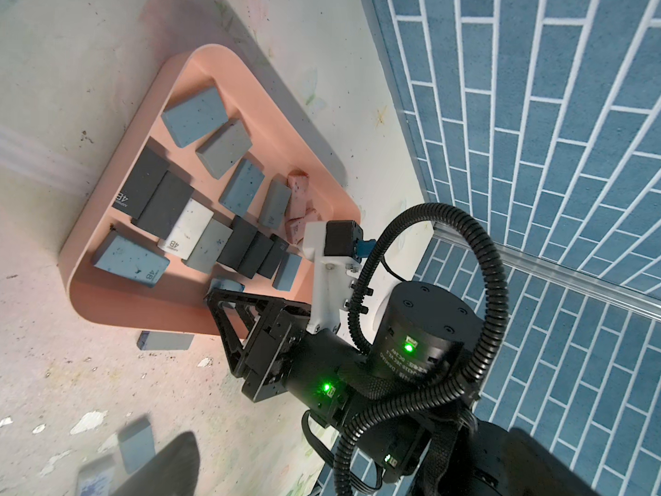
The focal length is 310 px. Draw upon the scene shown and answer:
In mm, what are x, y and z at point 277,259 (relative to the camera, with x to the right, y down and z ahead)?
(-59, 13, 354)

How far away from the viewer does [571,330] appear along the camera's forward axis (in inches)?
26.90

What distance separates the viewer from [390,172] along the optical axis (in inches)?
20.67

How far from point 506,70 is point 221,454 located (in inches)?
22.89

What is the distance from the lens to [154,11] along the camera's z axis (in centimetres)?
21.0

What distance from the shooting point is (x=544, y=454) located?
73mm

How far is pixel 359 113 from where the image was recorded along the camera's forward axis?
409mm

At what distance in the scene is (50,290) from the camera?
21.5 centimetres

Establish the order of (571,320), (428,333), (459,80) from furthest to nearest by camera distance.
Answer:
(571,320) → (459,80) → (428,333)

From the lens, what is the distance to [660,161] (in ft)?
1.15

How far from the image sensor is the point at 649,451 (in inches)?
22.11

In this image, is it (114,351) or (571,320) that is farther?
(571,320)

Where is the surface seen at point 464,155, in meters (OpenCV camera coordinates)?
(0.241, -0.153, 0.543)

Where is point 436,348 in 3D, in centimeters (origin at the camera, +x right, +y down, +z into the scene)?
(5.6, 4.9, 15.7)

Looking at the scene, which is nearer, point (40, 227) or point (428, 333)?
point (428, 333)

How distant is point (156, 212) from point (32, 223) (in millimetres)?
65

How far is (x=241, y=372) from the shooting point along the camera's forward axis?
8.55 inches

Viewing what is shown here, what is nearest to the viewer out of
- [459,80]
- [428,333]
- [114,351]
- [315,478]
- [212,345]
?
[428,333]

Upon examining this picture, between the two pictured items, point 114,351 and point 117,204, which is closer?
point 117,204

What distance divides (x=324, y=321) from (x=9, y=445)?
0.760 ft

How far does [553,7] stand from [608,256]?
1.651 ft

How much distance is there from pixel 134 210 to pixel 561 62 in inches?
16.71

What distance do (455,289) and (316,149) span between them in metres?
0.62
